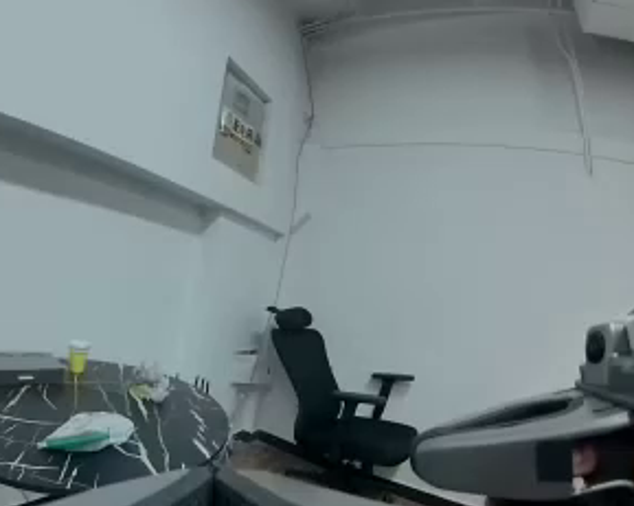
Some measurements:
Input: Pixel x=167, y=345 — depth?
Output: 58.5 inches.
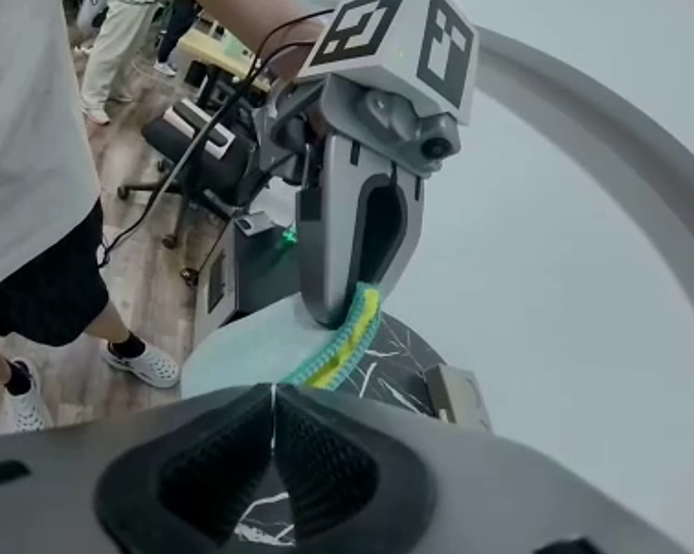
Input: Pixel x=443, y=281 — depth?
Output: 35.2 inches.
